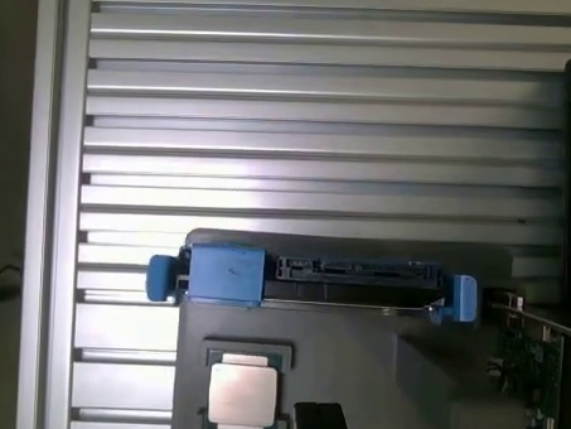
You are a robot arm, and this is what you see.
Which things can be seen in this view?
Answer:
Blue and black drive bracket, square silver chip, circuit board, dark grey tray, slatted metal surface
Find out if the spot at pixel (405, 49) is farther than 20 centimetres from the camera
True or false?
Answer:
true
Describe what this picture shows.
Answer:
Computer parts, including a blue and black drive bracket and a square silver chip, sit in a dark grey tray on a slatted metal surface.
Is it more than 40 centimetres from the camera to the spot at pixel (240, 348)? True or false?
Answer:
false
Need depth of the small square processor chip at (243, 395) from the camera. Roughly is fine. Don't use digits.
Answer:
thirty-one centimetres
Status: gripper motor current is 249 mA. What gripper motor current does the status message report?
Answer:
The gripper motor current is 249 mA.
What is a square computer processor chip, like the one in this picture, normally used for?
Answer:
It carries out a computer's instructions and calculations.
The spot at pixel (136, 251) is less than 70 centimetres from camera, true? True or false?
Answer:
true
